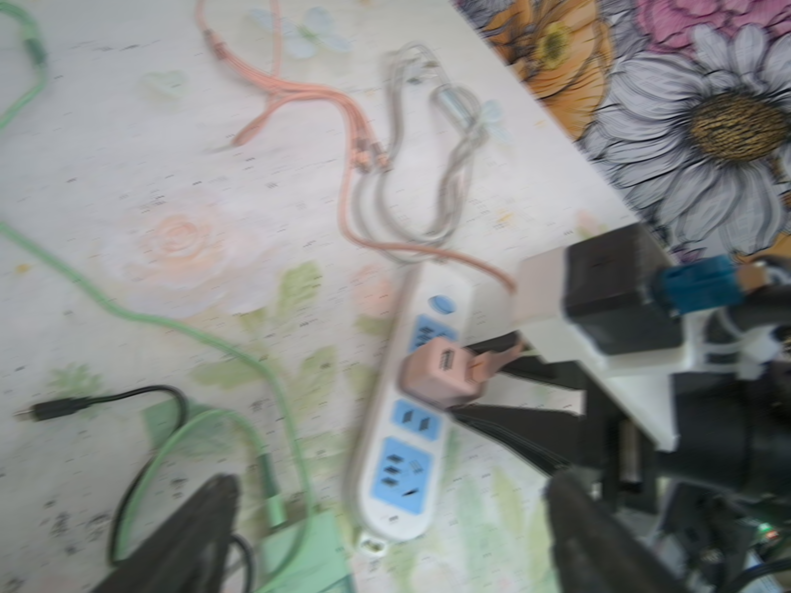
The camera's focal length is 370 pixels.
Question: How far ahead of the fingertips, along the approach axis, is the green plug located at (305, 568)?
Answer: 0.05 metres in the pointing direction.

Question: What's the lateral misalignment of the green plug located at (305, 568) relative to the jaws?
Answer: From here, 0.04 metres to the left.

